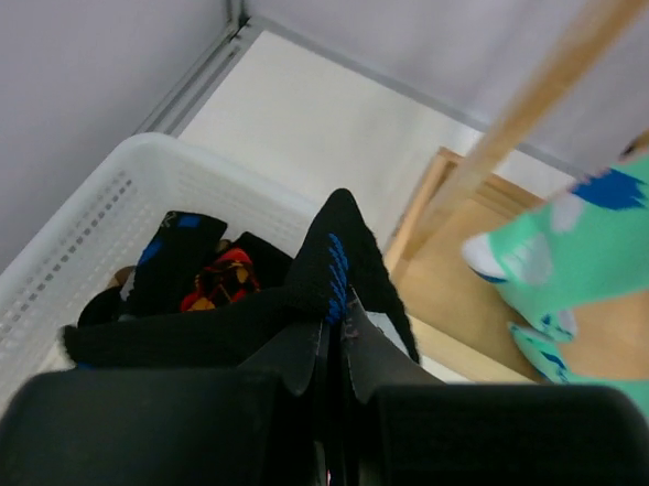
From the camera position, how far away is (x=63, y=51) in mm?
419

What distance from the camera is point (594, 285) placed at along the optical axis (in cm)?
31.4

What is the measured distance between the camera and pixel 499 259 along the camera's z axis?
391 millimetres

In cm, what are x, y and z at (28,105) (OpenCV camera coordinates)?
(-28.4, -13.2, 41.2)

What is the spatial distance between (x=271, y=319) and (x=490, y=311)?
0.457 meters

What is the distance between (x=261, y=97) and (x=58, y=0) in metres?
0.259

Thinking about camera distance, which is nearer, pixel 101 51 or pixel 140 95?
pixel 101 51

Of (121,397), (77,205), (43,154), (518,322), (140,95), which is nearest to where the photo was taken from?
(121,397)

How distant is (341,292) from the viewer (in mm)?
119

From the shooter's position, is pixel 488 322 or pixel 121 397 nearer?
pixel 121 397

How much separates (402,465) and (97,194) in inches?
17.20

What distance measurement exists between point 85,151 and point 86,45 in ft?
0.416

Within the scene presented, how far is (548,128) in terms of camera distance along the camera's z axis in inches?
23.74

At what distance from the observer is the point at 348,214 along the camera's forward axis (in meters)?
0.147

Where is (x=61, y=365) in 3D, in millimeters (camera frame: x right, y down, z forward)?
(-247, 115, 404)

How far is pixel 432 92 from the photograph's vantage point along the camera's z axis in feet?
2.102

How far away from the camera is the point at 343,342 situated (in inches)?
3.74

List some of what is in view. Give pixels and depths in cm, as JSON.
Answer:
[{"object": "black-and-blue sock", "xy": [336, 252], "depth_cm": 13.0}]
